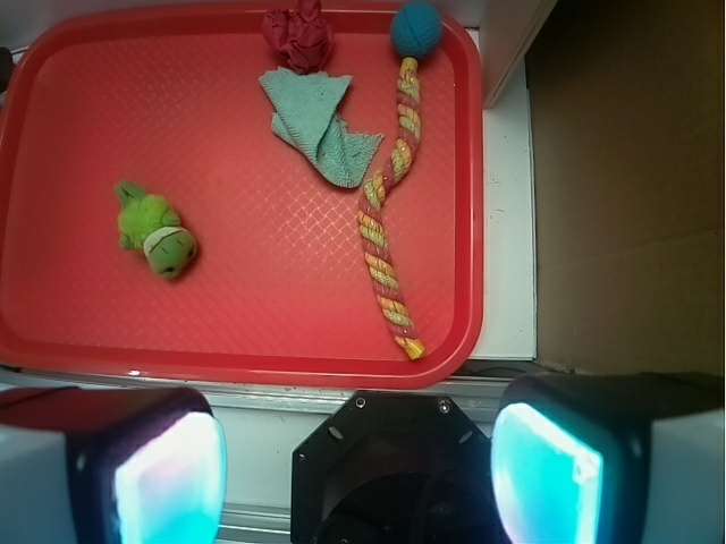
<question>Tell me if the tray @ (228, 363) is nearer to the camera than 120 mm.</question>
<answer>No</answer>
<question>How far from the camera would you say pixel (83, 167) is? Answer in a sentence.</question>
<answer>By my estimate, pixel (83, 167) is 290 mm from the camera.</answer>
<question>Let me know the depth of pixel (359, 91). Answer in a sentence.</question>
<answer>By my estimate, pixel (359, 91) is 287 mm from the camera.</answer>
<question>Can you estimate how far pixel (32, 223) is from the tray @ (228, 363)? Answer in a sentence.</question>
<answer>The distance of the tray @ (228, 363) from pixel (32, 223) is about 202 mm.</answer>
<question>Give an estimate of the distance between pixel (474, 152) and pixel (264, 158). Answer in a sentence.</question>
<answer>The distance from pixel (474, 152) to pixel (264, 158) is 157 mm.</answer>
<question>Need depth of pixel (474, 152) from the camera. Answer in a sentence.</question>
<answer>The estimated depth of pixel (474, 152) from the camera is 268 mm.</answer>
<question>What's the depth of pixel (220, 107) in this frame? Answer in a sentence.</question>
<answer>The range from the camera to pixel (220, 107) is 292 mm.</answer>
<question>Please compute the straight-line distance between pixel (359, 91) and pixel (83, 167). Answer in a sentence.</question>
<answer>The straight-line distance between pixel (359, 91) and pixel (83, 167) is 230 mm.</answer>
